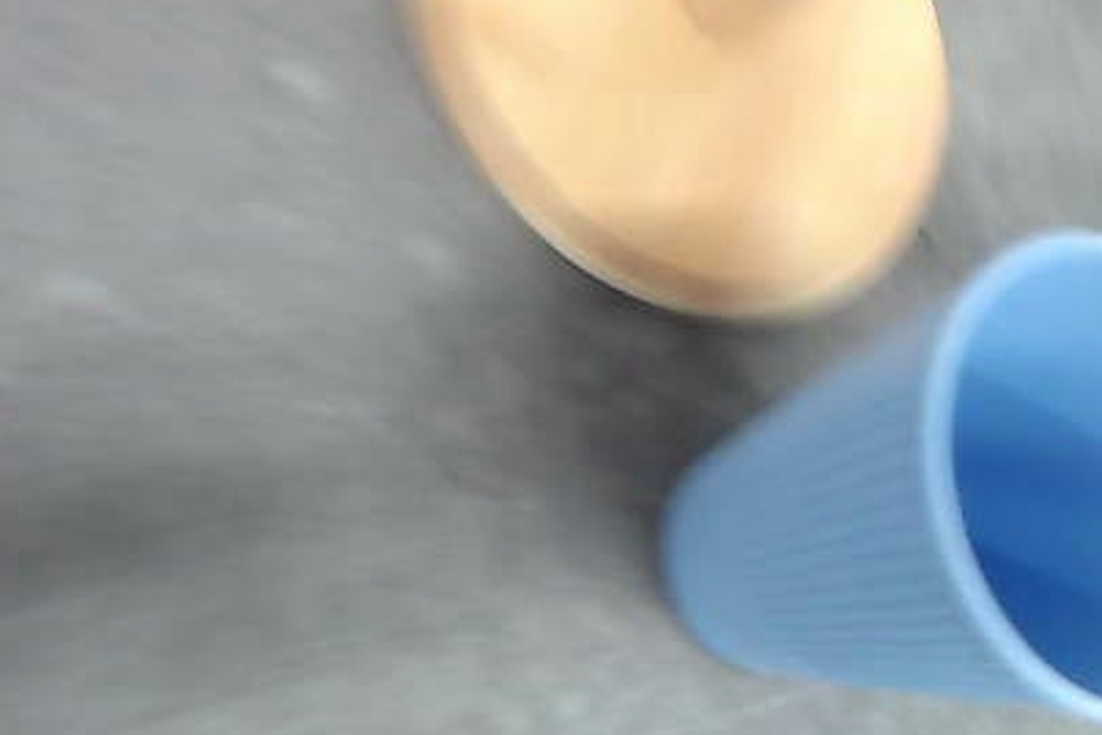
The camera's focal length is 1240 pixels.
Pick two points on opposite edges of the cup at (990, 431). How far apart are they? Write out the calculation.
Actual size ≈ 7.7 cm
Edges: (952, 696), (1018, 246)
Size in the image = sqrt((1018 - 952)^2 + (696 - 246)^2) = 455 px
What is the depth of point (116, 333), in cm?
24.0
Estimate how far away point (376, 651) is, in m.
0.254
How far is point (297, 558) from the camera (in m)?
0.250
